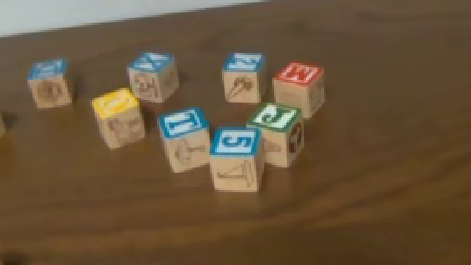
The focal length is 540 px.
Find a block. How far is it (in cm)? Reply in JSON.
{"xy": [182, 125], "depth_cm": 37.3}
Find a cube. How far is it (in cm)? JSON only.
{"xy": [152, 69], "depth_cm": 44.4}
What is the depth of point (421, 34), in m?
0.52
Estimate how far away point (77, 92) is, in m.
0.49
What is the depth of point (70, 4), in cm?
60.1
